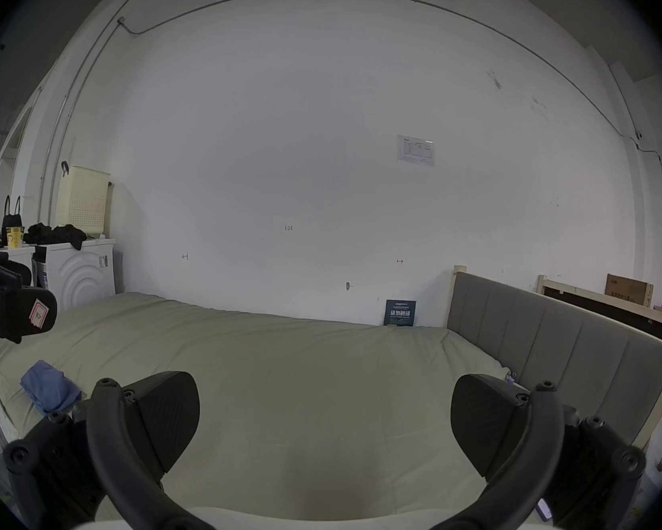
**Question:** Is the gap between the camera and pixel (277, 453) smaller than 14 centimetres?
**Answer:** no

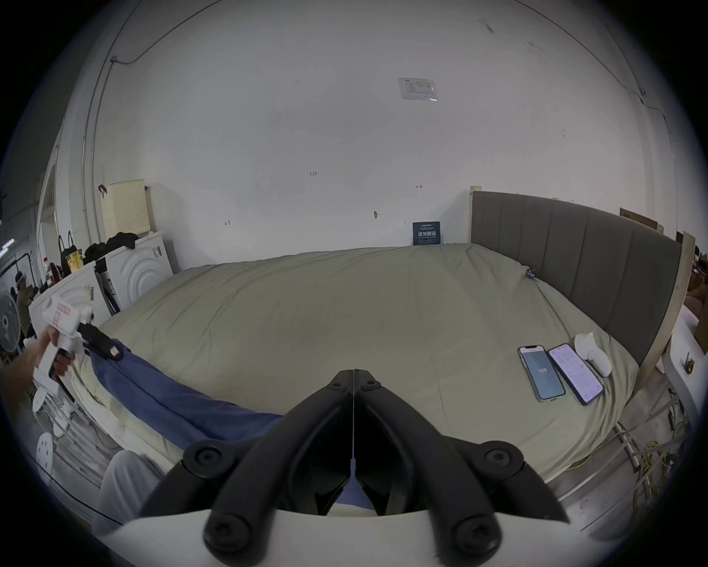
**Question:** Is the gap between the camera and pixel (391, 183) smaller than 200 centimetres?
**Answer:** yes

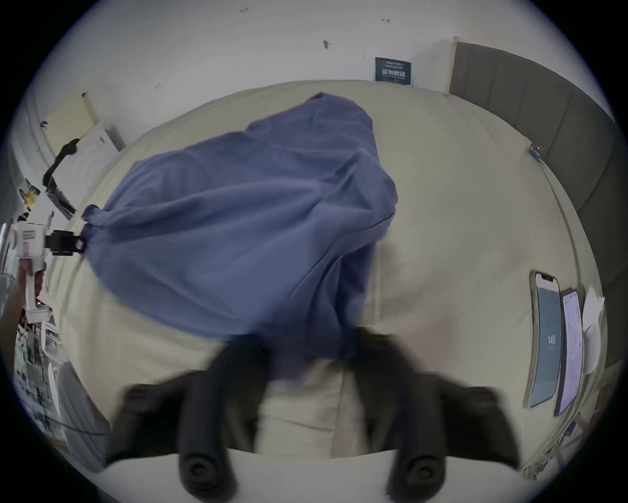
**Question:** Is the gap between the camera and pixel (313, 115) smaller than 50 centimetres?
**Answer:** yes

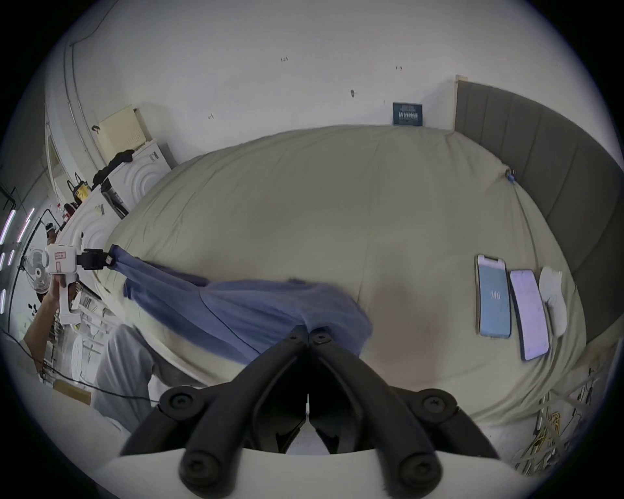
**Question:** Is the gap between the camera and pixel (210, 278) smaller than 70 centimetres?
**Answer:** yes

